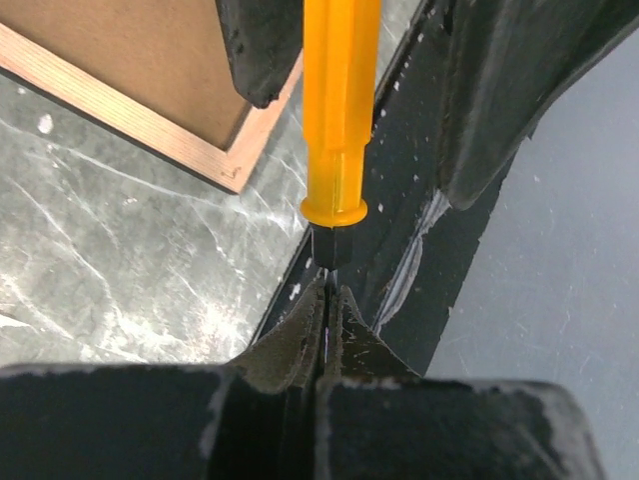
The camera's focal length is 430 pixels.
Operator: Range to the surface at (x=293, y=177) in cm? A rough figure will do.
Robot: 25 centimeters
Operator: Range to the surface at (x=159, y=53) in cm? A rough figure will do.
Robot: 21 centimeters
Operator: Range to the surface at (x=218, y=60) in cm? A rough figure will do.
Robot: 22 centimeters
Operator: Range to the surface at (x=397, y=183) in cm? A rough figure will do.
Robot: 28 centimeters
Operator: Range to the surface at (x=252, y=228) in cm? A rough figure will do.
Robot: 24 centimeters
